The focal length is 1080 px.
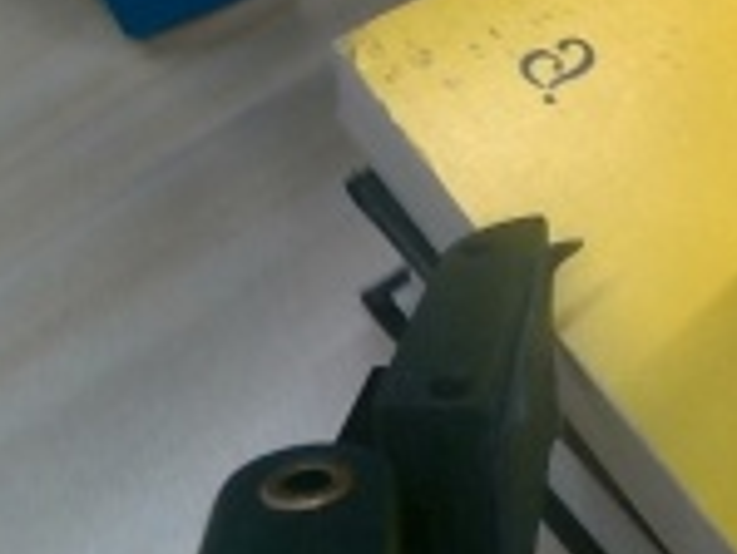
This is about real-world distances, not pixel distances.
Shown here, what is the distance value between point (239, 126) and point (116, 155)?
1.9 cm

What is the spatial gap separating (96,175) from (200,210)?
1.7 cm

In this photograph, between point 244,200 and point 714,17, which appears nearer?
point 714,17

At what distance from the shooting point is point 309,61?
0.19 meters

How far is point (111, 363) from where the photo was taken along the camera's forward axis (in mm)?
165

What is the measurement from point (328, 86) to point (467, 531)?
122 millimetres

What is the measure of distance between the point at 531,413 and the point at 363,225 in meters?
0.09

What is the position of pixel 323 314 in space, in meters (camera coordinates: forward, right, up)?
(0.167, -0.006, -0.005)

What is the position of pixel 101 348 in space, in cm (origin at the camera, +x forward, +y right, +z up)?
(16.6, -3.6, -1.0)

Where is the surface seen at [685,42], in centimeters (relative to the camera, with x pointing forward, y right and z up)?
(11.2, 3.4, 2.6)

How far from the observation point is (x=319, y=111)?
18.2 centimetres

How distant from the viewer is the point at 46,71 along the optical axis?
186mm

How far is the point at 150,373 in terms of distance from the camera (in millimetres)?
164

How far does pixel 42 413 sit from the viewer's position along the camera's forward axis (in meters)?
0.16

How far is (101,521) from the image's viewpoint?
15.6 centimetres

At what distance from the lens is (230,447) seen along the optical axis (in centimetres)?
15.9

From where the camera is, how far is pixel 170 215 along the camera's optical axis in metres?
0.17

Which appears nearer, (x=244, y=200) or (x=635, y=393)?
(x=635, y=393)

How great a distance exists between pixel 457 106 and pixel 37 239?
0.292 feet

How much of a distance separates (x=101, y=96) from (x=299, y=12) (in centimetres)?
3.5
